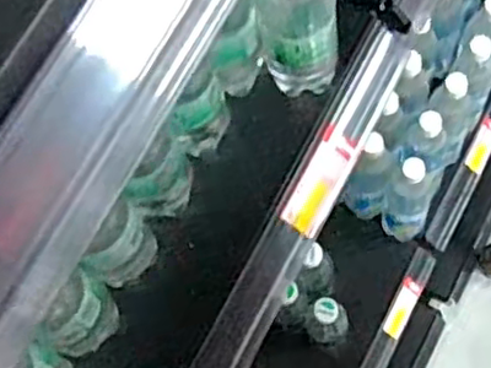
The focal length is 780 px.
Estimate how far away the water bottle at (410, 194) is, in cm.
112.0
